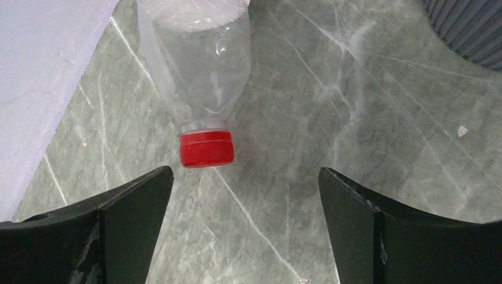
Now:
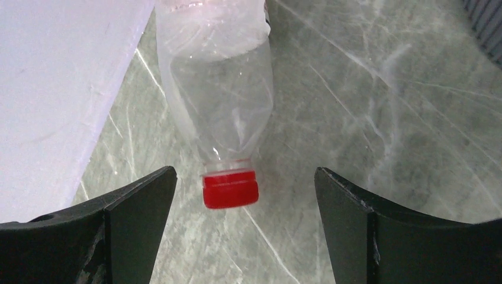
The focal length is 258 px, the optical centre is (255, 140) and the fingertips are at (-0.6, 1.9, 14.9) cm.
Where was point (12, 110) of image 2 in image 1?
out of view
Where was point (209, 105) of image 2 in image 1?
[190, 66]
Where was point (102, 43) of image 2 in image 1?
[75, 7]
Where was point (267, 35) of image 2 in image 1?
[247, 6]
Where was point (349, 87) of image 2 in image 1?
[320, 59]
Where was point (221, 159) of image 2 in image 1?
[199, 118]
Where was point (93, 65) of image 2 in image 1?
[63, 31]
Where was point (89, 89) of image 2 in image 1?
[57, 55]
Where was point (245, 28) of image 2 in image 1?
out of view
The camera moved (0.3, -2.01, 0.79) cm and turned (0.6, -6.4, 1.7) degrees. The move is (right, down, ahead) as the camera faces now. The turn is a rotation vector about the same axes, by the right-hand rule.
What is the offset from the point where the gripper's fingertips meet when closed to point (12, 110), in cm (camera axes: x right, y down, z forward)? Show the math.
Same point in image 1: out of view, so can't triangulate
Depth: about 19.7 cm
Right of the camera: about -18.9 cm
Down from the camera: about -2.3 cm
From the fingertips = (right, down, depth) - fingertips = (-18.9, -2.3, 19.7) - (-0.6, 1.9, 14.9) = (-18.3, -4.2, 4.8) cm
Would closing now pinch that exact spot? no
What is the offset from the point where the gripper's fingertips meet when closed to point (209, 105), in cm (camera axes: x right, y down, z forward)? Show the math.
Same point in image 1: (190, 66)
Lens distortion: small
Corrected for the turn = (190, 66) rotated by (-0.6, 6.4, -1.7) degrees = (218, 72)
Shift in y = 72 - 105 = -33 px
Pixels from centre = 72 - 140 = -68 px
Depth = (focal length * move down - pixels from centre * move ahead) / shift = (258 * (-2.01) - (-68) * 0.79) / (-33) = (-518.58 - (-53.72)) / (-33) = -464.86 / (-33) = 14.1 cm
Right of the camera = (x - centre x) * depth / focal length = (209 - 255) * 14.1 / 258 = -2.5 cm
Down from the camera = (y - centre y) * depth / focal length = (105 - 140) * 14.1 / 258 = -1.9 cm
From the fingertips = (right, down, depth) - fingertips = (-2.5, -1.9, 14.1) - (-0.6, 1.9, 14.9) = (-1.9, -3.8, -0.8) cm
Would closing now pinch that exact spot? no
